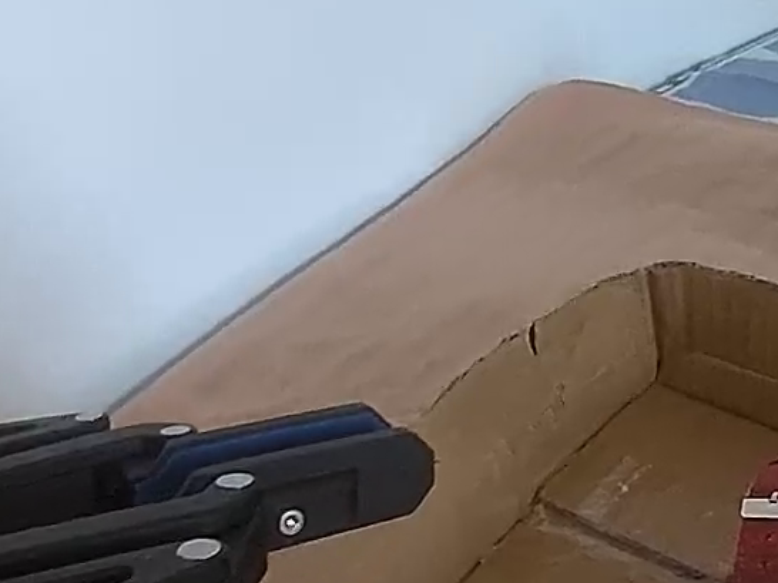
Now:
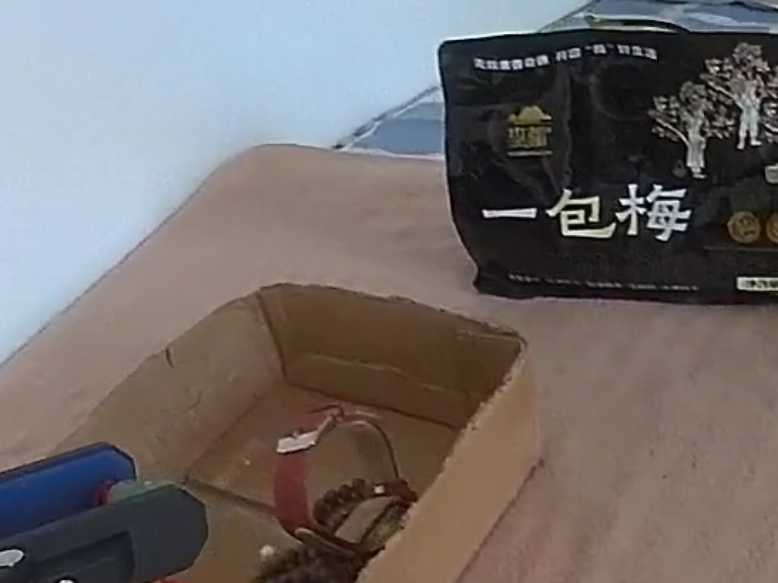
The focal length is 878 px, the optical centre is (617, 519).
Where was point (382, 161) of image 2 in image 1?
[720, 119]
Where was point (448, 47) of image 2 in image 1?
out of view
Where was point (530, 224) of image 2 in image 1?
out of view
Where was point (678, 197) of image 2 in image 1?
out of view
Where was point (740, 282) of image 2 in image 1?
out of view
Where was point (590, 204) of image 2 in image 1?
out of view
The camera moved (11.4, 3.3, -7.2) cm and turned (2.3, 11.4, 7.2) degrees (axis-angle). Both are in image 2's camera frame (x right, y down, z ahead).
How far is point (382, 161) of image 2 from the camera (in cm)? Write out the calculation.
In image 1: (720, 119)
Lens distortion: too large to triangulate
Depth by eye ≈ 62.4 cm
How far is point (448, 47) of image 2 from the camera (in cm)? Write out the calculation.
In image 1: out of view, so can't triangulate
Depth by eye ≈ 40.4 cm
